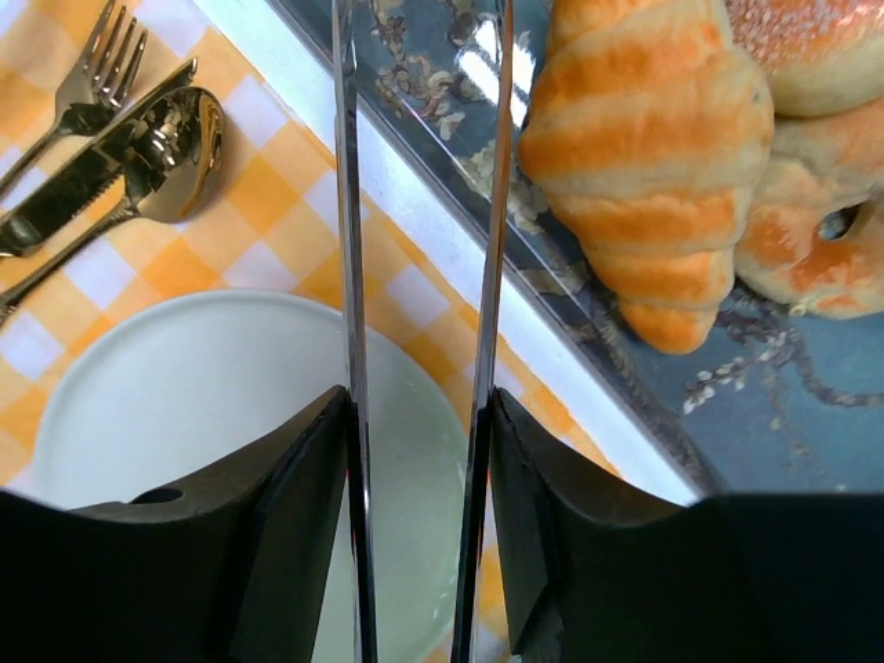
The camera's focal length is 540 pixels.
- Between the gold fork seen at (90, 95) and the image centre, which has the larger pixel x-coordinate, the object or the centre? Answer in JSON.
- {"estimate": "the centre"}
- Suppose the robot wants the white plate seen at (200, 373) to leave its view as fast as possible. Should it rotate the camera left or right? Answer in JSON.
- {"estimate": "right"}
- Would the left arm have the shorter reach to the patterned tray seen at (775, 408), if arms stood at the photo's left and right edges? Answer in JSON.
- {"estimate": "no"}
